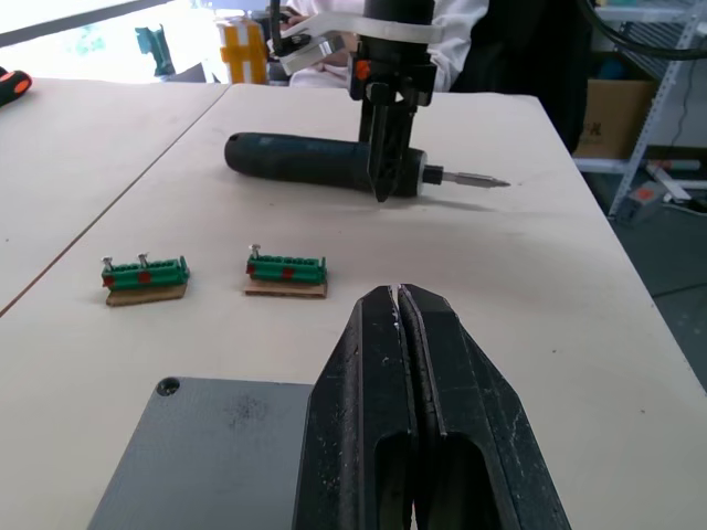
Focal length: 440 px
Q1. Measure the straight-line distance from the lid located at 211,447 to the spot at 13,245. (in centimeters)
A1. I'd say 26.2 cm.

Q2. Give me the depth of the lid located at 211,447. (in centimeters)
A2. 13.4 cm or so.

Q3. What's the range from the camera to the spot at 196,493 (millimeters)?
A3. Around 124 mm.

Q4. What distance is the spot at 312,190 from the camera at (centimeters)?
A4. 36.2 cm.

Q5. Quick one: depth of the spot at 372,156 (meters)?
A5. I'd estimate 0.321 m.

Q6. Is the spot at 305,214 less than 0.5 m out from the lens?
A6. yes

